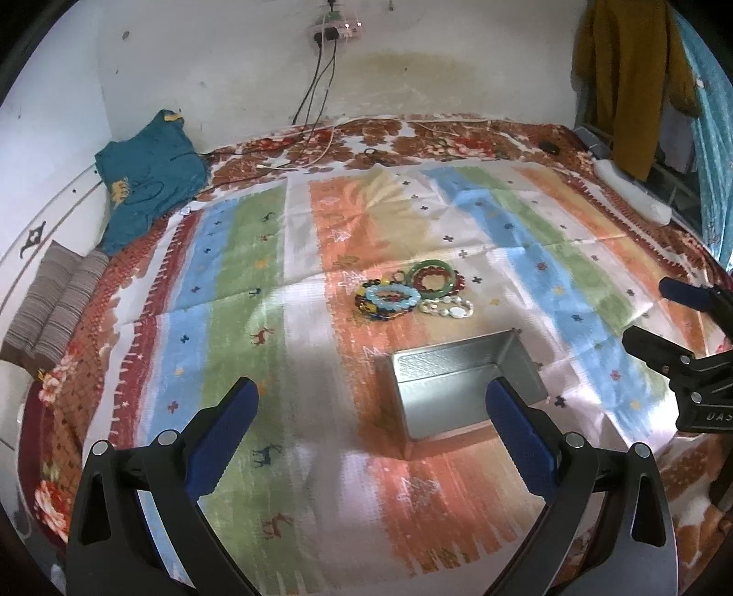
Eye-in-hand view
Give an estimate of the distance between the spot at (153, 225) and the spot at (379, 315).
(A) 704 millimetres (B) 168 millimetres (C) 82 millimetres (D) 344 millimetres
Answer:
A
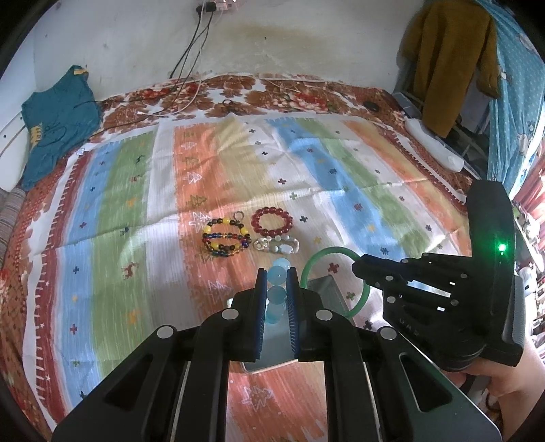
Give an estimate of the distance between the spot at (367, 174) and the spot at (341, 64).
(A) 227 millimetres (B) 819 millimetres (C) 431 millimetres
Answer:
B
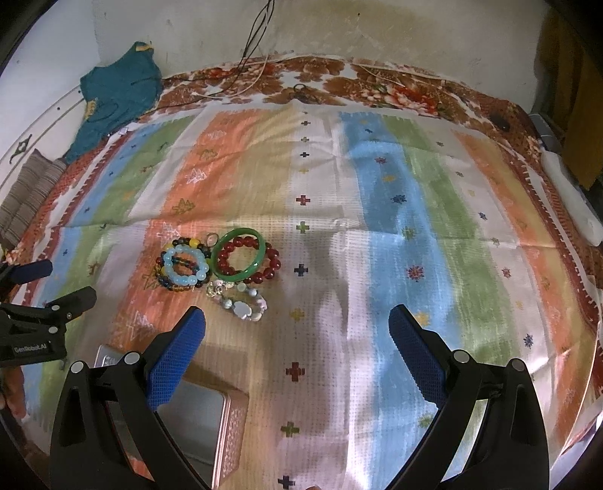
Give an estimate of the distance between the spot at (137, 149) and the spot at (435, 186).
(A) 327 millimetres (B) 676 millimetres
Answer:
B
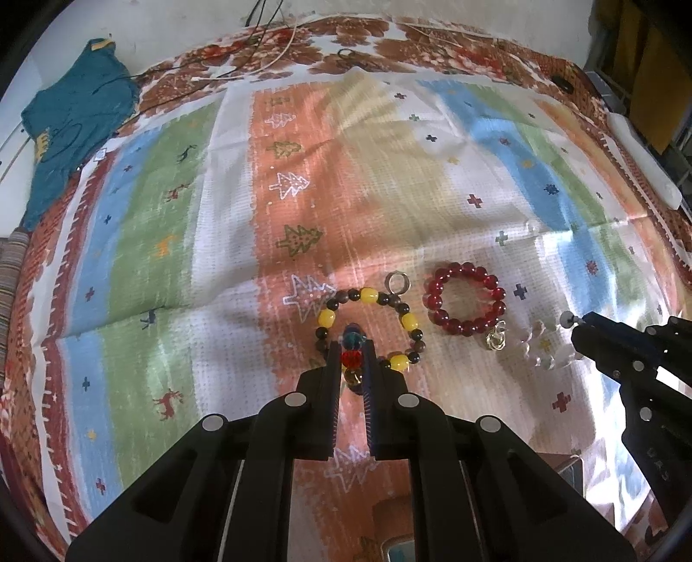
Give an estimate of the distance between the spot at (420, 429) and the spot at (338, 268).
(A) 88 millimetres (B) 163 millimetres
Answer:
B
